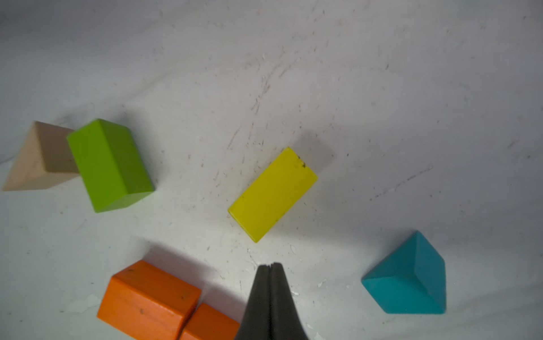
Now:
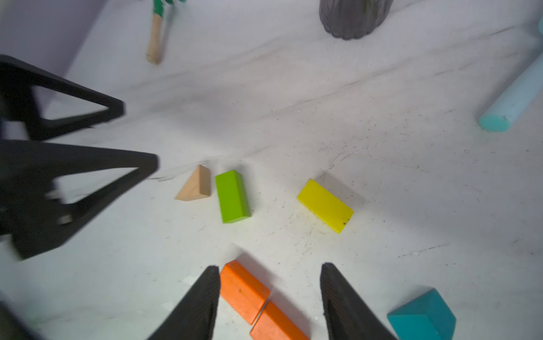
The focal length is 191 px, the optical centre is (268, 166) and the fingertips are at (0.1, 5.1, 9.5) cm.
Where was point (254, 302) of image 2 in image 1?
[167, 323]
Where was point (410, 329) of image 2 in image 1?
[389, 294]
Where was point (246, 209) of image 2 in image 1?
[143, 181]
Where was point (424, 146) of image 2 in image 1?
[394, 33]
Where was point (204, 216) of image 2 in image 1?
[78, 206]
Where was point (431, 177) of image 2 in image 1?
[407, 77]
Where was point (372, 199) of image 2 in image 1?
[329, 126]
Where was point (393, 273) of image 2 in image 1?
[365, 223]
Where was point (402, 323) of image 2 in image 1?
[379, 289]
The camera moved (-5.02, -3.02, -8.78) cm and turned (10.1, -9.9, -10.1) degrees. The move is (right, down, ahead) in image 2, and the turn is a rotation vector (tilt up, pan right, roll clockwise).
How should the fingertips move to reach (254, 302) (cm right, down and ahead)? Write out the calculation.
In image 1: (167, 323)
Lens distortion: small
Corrected for the turn = (167, 323) rotated by (-10.1, 9.9, 10.1) degrees = (163, 350)
Parallax in x = 163 - 254 = -91 px
Pixels from centre = 163 - 268 = -105 px
Depth = (focal length × move right - pixels from centre × move ahead) / parallax = (191 × (-5.02) - (-105) × (-8.78)) / (-91) = (-958.82 - 921.9) / (-91) = -1880.72 / (-91) = 20.7 cm
Right of the camera ≈ -1.5 cm
Down from the camera ≈ 13.9 cm
Offset = (right, down, depth) - fingertips = (-1.5, 13.9, 20.7) - (0.1, 5.1, 9.5) = (-1.6, 8.8, 11.2) cm
Would the fingertips close on that exact spot? no
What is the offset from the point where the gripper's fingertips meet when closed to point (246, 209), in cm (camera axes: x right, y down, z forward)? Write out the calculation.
In image 1: (143, 181)
Lens distortion: small
Corrected for the turn = (143, 181) rotated by (-10.1, 9.9, 10.1) degrees = (180, 195)
Parallax in x = 180 - 246 = -66 px
Pixels from centre = 180 - 268 = -88 px
Depth = (focal length × move right - pixels from centre × move ahead) / parallax = (191 × (-5.02) - (-88) × (-8.78)) / (-66) = (-958.82 - 772.64) / (-66) = -1731.46 / (-66) = 26.2 cm
Right of the camera ≈ -3.0 cm
Down from the camera ≈ 5.6 cm
Offset = (right, down, depth) - fingertips = (-3.0, 5.6, 26.2) - (0.1, 5.1, 9.5) = (-3.1, 0.5, 16.7) cm
Would the fingertips close on that exact spot? no
